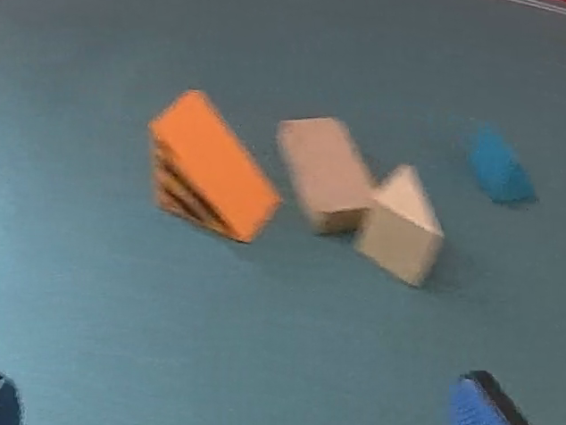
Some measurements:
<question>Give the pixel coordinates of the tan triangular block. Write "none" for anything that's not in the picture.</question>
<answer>(401, 236)</answer>
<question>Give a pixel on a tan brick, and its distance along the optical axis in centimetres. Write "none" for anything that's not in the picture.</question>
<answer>(325, 173), 22.5 cm</answer>
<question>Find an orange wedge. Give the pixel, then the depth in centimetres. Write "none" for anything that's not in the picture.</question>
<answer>(213, 178), 20.7 cm</answer>
